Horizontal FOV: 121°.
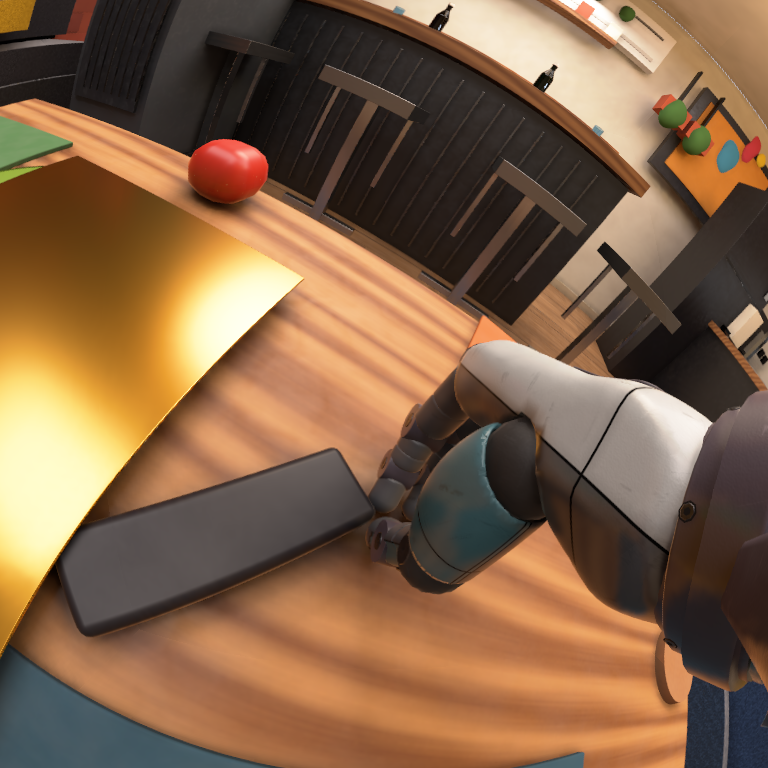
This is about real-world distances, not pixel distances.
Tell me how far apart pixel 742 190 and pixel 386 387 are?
3252 mm

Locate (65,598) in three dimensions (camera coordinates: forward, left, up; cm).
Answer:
(9.8, 14.4, -9.7)

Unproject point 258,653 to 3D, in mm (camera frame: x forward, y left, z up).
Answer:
(131, 59, -127)

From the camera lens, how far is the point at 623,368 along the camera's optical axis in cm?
233.9

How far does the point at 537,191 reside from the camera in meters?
1.016

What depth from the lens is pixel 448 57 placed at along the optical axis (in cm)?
112.8

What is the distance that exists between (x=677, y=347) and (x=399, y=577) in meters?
2.922

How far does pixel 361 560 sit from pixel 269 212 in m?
0.389

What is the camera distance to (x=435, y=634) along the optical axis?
177 mm

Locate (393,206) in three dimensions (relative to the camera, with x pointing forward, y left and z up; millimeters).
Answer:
(1624, -46, 865)

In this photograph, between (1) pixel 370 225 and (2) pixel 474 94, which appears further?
(1) pixel 370 225

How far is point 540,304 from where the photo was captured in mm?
2463

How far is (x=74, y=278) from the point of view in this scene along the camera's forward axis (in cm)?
17.5

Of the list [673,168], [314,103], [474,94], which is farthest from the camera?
[673,168]

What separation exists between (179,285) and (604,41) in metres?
3.498

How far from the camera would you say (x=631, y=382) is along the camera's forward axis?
7.5cm

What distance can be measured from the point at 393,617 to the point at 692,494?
0.177 meters

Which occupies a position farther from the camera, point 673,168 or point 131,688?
point 673,168

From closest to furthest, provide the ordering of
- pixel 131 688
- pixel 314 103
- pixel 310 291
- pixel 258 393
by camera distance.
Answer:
pixel 131 688 < pixel 258 393 < pixel 310 291 < pixel 314 103

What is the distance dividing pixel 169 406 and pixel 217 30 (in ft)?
5.505

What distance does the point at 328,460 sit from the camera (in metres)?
0.202

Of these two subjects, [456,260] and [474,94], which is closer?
[474,94]

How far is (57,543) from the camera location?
97 mm
